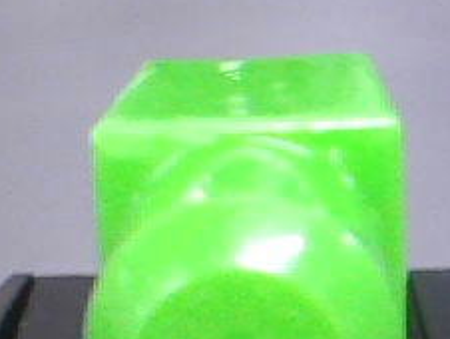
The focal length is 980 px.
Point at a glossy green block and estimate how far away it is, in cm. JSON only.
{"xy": [247, 320], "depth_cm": 8.1}
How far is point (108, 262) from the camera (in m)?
0.090
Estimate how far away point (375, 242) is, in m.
0.091
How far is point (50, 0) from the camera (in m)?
2.056
